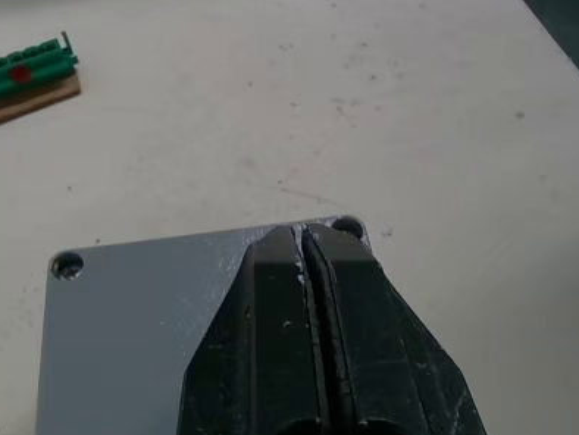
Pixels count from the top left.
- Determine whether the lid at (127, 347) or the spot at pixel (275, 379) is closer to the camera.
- the spot at pixel (275, 379)
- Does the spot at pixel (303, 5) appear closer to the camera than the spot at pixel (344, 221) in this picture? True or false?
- false
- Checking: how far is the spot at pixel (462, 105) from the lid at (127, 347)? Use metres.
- 0.177 m
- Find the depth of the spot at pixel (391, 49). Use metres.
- 0.261 m
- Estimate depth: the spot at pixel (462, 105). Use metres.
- 0.243 m
